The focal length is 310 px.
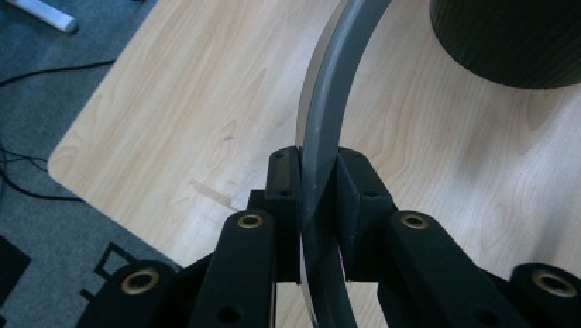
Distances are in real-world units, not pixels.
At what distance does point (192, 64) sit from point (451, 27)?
292mm

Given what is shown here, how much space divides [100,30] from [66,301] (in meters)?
1.043

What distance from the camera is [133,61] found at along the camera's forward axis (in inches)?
15.68

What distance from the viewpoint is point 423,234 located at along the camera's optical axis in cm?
6.9

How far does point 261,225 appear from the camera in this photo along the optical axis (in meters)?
0.072

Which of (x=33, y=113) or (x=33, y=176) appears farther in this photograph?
(x=33, y=113)

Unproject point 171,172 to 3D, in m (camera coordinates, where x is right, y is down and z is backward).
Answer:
(-0.135, 0.010, -0.346)

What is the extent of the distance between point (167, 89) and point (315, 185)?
0.340m

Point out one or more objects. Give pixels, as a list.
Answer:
- ring [334,85]

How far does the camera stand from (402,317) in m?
0.066

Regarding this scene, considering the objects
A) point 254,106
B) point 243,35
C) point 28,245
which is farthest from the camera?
point 28,245

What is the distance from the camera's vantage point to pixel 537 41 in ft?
0.810

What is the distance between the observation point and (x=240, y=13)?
388 millimetres

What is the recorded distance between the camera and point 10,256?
1.052 m

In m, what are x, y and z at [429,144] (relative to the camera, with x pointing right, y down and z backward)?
(0.138, -0.020, -0.306)

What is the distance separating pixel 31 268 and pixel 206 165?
110.4 centimetres

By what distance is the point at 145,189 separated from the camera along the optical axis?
1.136 ft
